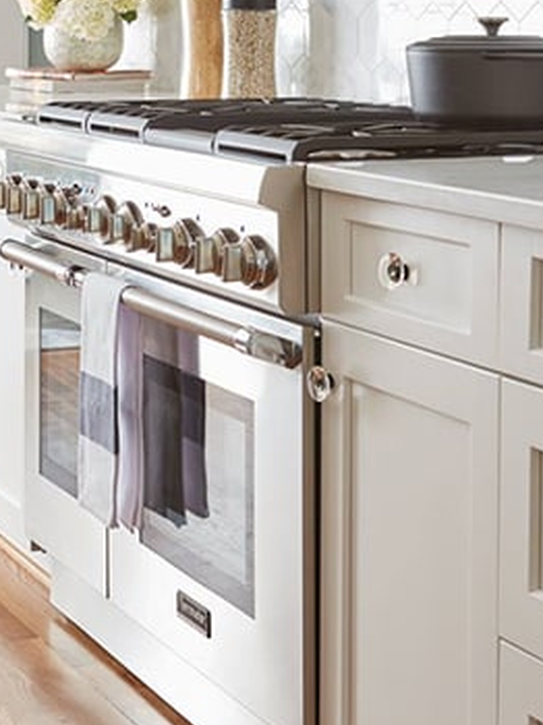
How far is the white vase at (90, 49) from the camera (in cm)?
417.2
